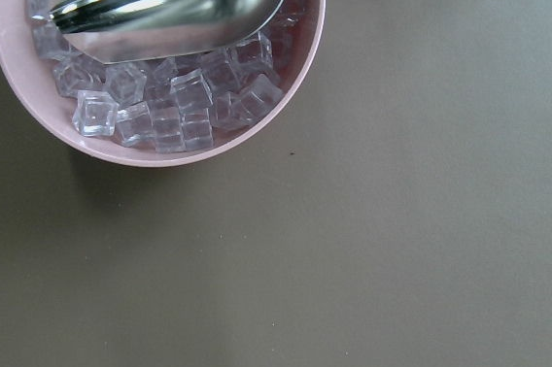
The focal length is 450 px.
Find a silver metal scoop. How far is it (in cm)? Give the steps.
Pixel: (122, 10)
Edge pixels: (51, 12), (274, 12)
Apparent span = 274 - 51 = 223 px
Real span ~ 13.7 cm
Depth = focal length * real span / apparent span = 450 * 13.7 / 223 = 27.6 cm
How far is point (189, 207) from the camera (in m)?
0.349
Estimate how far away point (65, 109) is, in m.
0.295
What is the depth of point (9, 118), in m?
0.360
